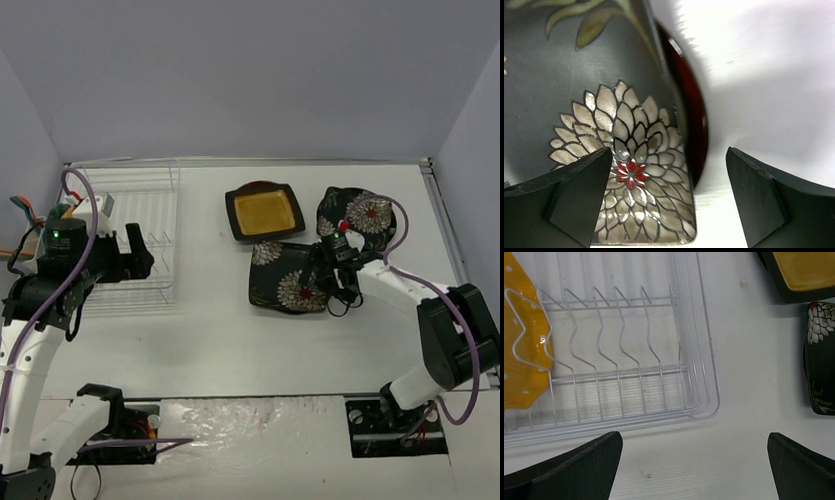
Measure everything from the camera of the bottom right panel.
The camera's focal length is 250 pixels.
* **the orange-yellow plate at pixel (x=522, y=347) forward offset from the gripper tips along the gripper's pointing direction:** 16.8 centimetres
* **the orange-yellow plate at pixel (x=522, y=347) lateral displacement from the gripper axis:** Left 22.0 centimetres
